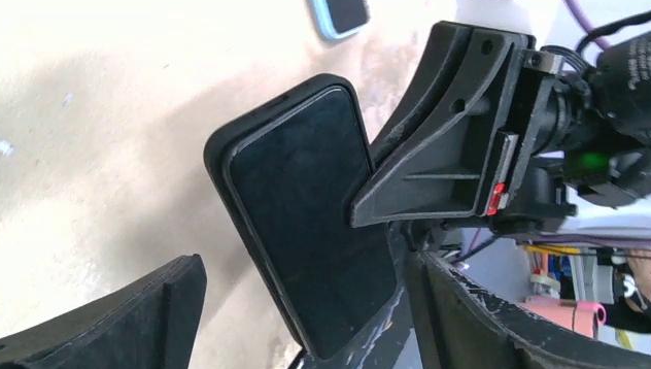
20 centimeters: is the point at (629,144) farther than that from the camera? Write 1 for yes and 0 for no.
1

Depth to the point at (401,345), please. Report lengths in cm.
Somewhere near 46.6 centimeters.

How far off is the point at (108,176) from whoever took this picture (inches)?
About 9.3 inches from the camera.

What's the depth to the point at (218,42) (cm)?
Roughly 29.8 centimeters.

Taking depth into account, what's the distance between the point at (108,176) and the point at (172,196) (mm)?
That's roughly 40 millimeters.

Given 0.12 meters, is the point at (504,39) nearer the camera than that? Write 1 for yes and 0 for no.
0

